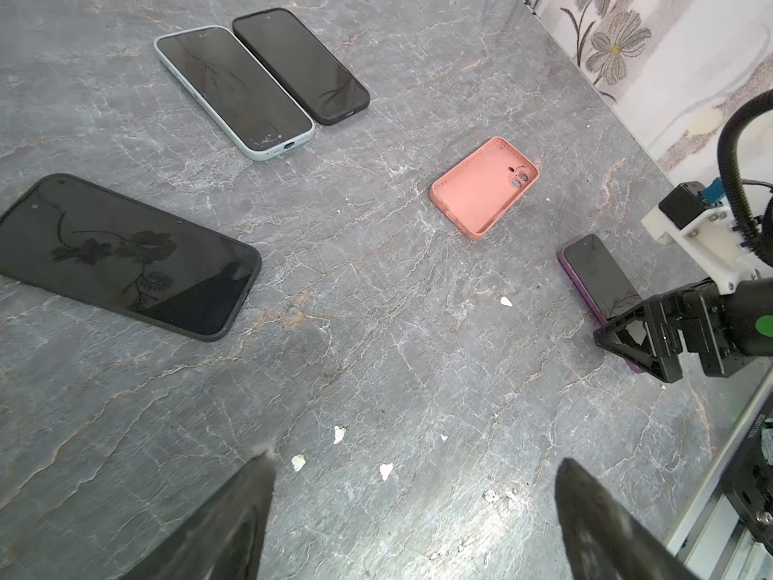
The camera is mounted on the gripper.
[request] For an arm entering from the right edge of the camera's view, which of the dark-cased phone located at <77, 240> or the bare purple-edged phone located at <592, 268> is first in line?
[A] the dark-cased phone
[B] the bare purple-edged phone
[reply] [B] the bare purple-edged phone
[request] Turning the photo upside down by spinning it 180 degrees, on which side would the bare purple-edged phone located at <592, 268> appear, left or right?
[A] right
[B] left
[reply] [B] left
